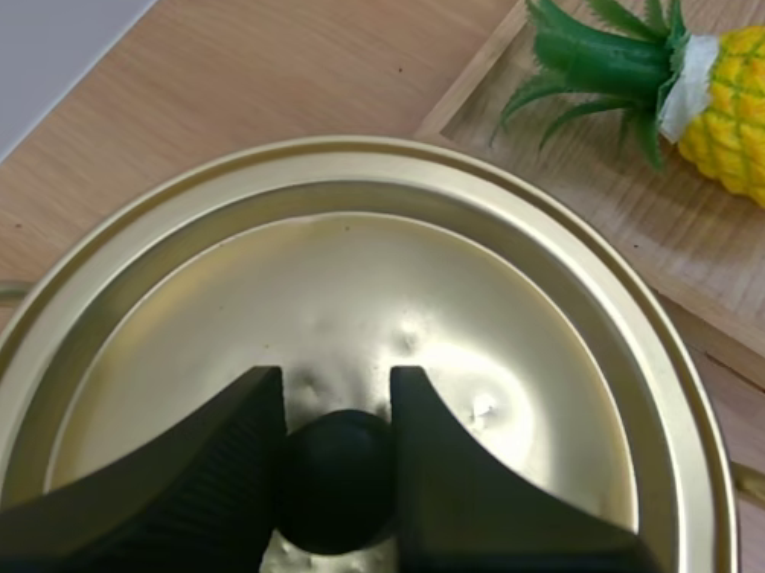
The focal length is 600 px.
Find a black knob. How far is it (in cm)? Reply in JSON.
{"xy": [337, 468], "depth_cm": 11.4}
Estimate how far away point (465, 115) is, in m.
0.235
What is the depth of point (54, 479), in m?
0.136
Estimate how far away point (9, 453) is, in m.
0.129
